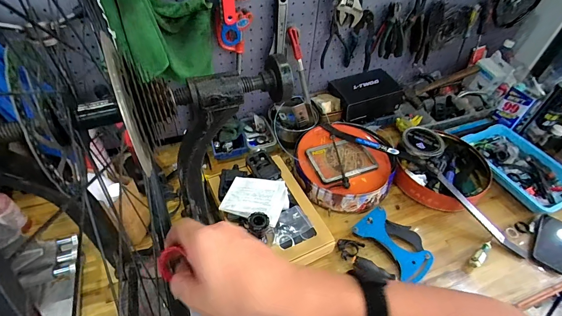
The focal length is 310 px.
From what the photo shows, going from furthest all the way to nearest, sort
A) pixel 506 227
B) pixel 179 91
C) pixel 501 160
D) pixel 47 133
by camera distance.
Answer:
pixel 501 160 → pixel 506 227 → pixel 179 91 → pixel 47 133

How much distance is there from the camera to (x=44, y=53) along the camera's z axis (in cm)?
66.7

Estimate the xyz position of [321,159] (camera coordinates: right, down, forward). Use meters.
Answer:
(0.118, 0.003, 0.879)

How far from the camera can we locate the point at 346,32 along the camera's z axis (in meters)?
0.93

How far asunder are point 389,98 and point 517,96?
45.4 cm

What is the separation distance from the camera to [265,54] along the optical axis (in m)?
0.90

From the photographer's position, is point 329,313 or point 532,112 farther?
point 532,112

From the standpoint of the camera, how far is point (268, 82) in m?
0.37

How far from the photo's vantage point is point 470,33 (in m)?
1.05

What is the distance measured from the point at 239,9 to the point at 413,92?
2.223ft

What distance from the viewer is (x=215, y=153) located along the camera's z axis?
0.94 meters

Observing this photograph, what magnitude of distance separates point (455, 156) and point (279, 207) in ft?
2.14

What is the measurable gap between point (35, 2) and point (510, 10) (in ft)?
4.40

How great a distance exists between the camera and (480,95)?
3.630 ft

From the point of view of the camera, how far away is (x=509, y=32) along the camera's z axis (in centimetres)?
109.0

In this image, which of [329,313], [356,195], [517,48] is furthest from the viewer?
[517,48]

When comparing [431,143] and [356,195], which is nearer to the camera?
[356,195]

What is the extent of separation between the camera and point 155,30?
2.194 feet

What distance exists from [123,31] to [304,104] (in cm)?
50.4

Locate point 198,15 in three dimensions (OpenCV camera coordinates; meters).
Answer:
(-0.188, -0.323, 0.694)

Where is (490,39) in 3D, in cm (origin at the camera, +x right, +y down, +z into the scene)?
(75.7, -42.6, 110.3)

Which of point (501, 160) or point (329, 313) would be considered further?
point (501, 160)

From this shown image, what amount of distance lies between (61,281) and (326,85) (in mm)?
912
